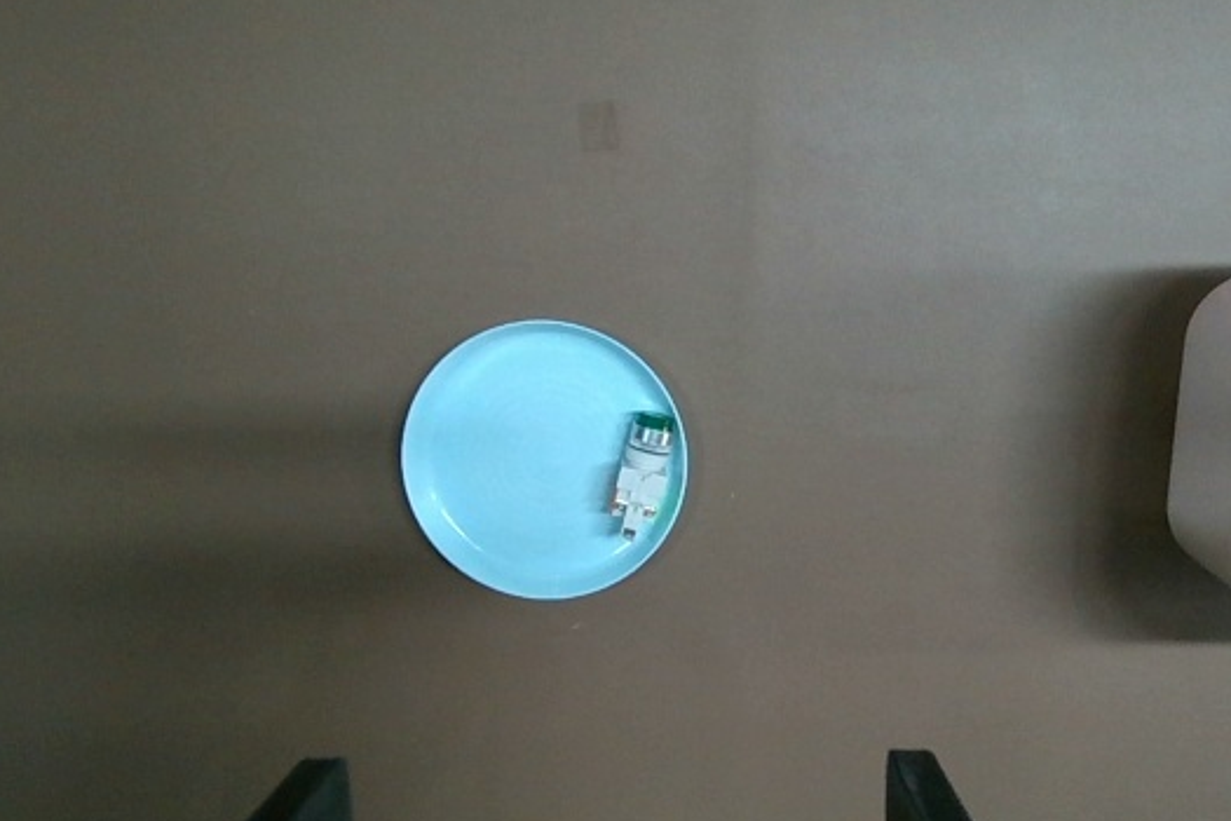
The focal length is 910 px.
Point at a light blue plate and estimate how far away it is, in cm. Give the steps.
Position in the image: (519, 421)
Endpoints: (402, 459), (685, 459)
Size in pixels = 685 - 402 = 283 px
Physical size: about 18.5 cm
Depth = focal length * physical size / size in pixels = 910 * 18.5 / 283 = 59.5 cm
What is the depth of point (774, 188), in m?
0.57
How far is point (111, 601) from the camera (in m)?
0.62
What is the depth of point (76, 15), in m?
0.55
